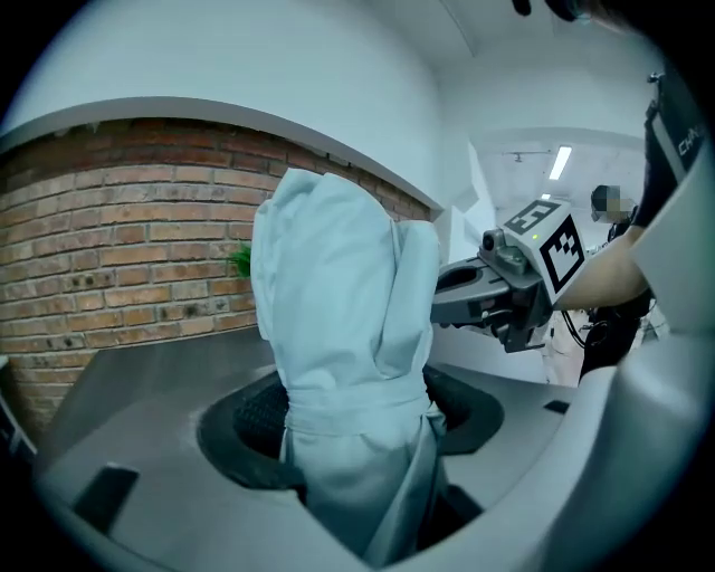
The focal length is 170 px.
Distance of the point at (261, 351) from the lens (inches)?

16.0 in

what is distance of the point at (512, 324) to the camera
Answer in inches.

5.7 in

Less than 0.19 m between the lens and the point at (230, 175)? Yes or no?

no

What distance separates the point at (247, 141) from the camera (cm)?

39.8 cm

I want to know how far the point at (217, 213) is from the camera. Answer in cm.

40.3 cm

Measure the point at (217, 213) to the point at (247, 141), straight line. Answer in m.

0.265 m

